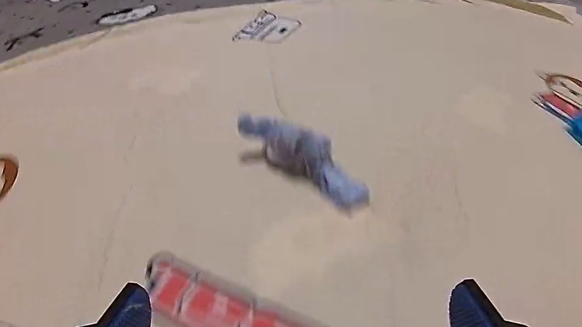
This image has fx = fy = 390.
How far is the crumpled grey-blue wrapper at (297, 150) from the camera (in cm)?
24.8
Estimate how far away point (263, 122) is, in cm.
25.0
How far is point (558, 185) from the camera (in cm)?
24.7
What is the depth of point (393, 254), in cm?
20.8
